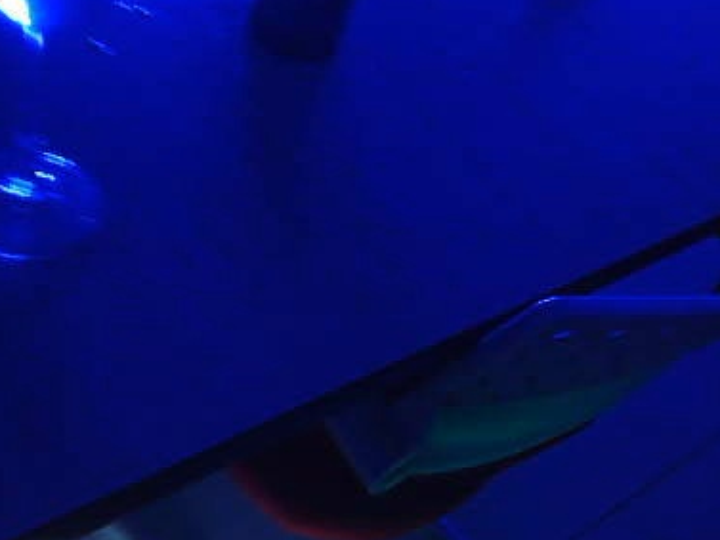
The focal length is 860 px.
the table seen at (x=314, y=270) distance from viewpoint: 46.0 cm
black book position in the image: no black book in view
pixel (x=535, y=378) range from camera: 52.7 cm
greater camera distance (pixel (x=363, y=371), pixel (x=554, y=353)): pixel (x=554, y=353)
